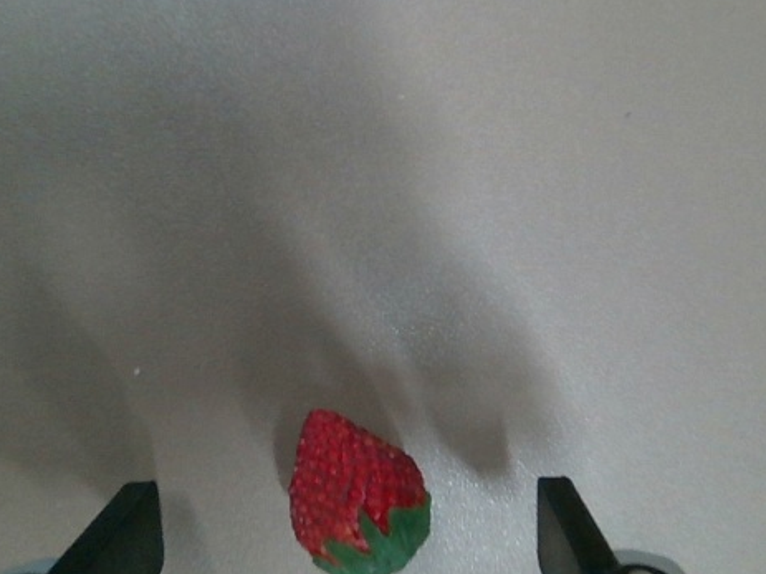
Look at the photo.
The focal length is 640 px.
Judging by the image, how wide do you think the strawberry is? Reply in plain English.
It measures about 0.03 metres.
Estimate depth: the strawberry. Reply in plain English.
About 0.14 metres from the camera.
